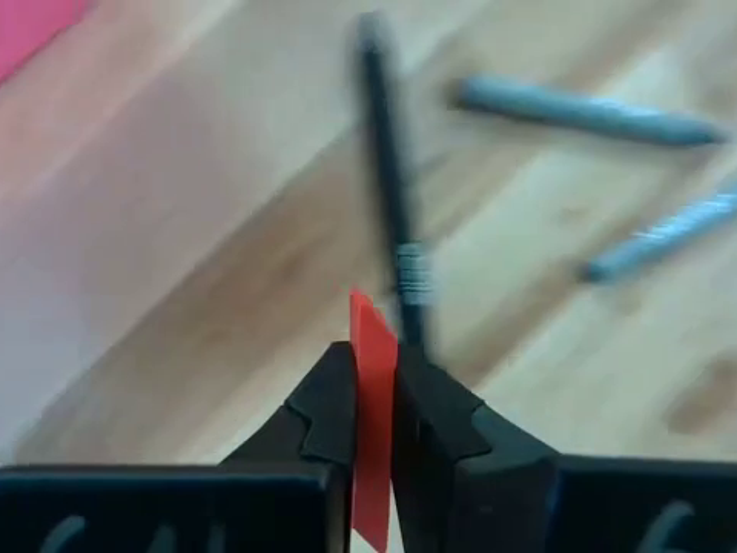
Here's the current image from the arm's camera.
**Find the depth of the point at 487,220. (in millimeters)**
157 millimeters

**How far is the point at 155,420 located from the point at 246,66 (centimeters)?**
10.5 centimeters

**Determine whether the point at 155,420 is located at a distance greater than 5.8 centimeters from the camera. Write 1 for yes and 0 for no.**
1

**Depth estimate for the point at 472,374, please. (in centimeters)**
16.3 centimeters

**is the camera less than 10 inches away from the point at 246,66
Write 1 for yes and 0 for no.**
1

